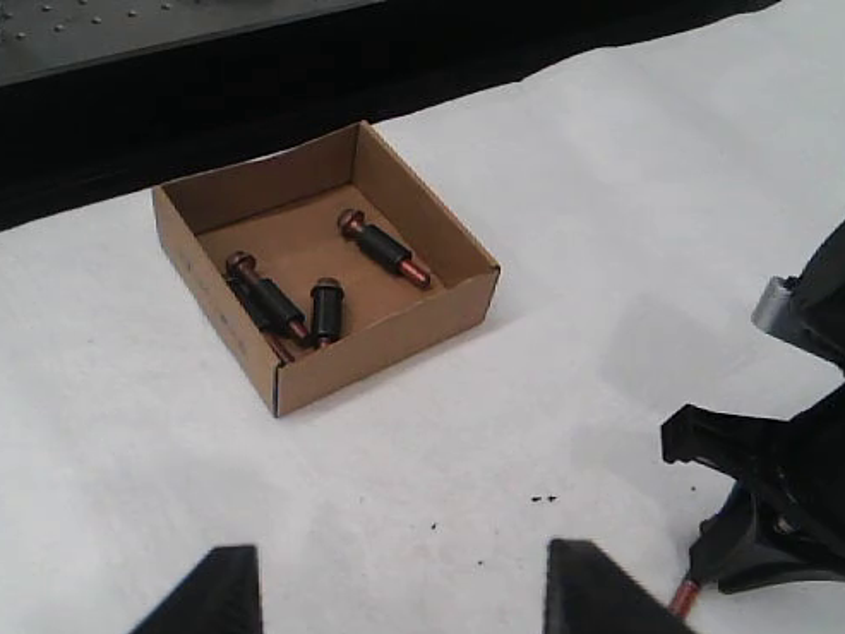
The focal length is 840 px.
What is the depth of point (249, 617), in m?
0.11
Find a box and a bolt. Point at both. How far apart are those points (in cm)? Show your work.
Box: at (386, 340), depth ≈ 46.8 cm
Bolt: at (684, 593), depth ≈ 43.1 cm
Offset in the image plane ≈ 19.9 cm
Depth offset = 46.8 - 43.1 = 3.7 cm
Distance = √(offset in the image plane² + depth offset²) = √(19.9² + 3.7²) = 20.2 cm
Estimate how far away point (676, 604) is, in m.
0.43
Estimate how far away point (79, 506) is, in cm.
42.1
